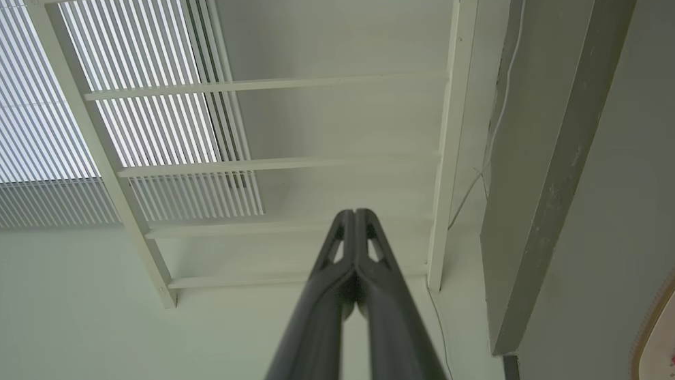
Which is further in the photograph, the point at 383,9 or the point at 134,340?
the point at 134,340

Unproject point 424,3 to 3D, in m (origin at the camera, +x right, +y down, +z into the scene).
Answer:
(0.229, -0.489, 0.864)

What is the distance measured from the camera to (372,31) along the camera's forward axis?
2.958ft

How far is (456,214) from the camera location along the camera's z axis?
3.479ft

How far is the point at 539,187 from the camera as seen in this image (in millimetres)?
715

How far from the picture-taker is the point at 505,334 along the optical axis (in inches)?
37.47

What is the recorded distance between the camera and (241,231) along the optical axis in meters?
1.018

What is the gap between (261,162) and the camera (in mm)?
845

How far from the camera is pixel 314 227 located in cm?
101.4

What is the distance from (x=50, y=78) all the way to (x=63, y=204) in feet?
1.536

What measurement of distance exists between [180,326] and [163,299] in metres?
0.105

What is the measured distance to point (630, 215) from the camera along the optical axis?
1.816 feet

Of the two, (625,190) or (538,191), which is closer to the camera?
(625,190)

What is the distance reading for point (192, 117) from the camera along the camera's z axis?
90.4cm

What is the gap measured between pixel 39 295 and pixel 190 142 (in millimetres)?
832

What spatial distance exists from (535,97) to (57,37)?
1034 millimetres

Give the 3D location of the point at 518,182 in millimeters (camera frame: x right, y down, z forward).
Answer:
(448, -19, 809)

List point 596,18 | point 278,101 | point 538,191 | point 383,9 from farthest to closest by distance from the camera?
point 278,101
point 383,9
point 538,191
point 596,18

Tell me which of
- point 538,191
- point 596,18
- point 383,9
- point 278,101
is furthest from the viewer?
point 278,101

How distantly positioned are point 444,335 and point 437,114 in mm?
678

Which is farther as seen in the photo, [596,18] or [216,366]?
[216,366]

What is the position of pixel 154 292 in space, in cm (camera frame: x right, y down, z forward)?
(-61.7, 34.5, 112.8)

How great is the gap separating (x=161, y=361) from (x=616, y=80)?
136.7 cm
